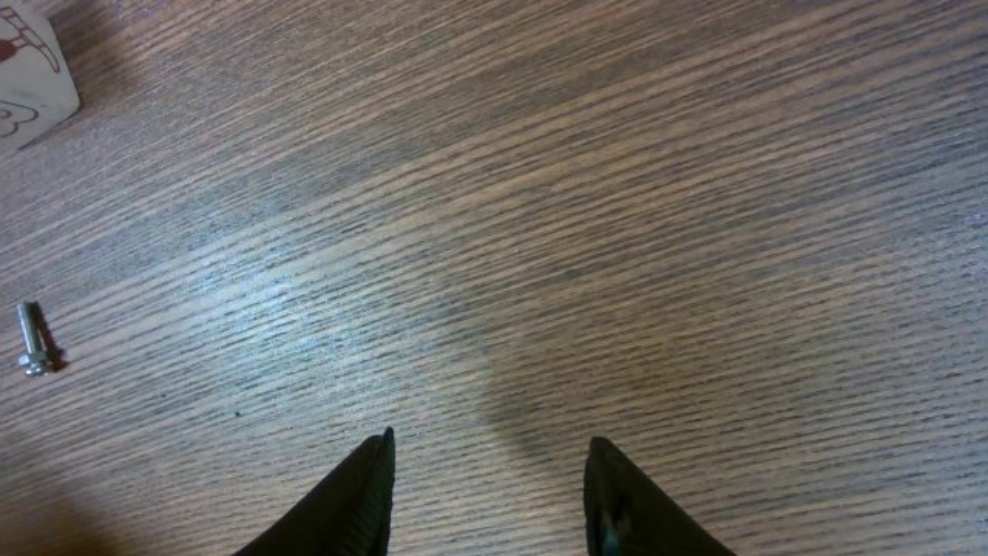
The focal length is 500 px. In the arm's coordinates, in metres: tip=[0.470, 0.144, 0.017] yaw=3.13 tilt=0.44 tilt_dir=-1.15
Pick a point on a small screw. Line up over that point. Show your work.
Small screw: pixel (36, 362)
Going straight down, the gripper lands at: (510, 418)
Offset right in the image ≈ -0.144 m
Offset up in the image ≈ 0.006 m
Image right, in the arm's axes = (cos(yaw), sin(yaw)) = (cos(3.13), sin(3.13)) = (-1.000, 0.012)
Image up, in the arm's axes = (-sin(yaw), cos(yaw)) = (-0.012, -1.000)
Move = offset right × image right + offset up × image up = -0.144 × (-1.000, 0.012) + 0.006 × (-0.012, -1.000) = (0.144, -0.008) m
Goal = tip + move = (0.470, 0.144) + (0.144, -0.008) = (0.614, 0.136) m
Length of the move = √(0.144² + (-0.008)²) = 0.144 m
Lined up before the move (within 0.02 m)? 0.144 ≥ 0.02, so no
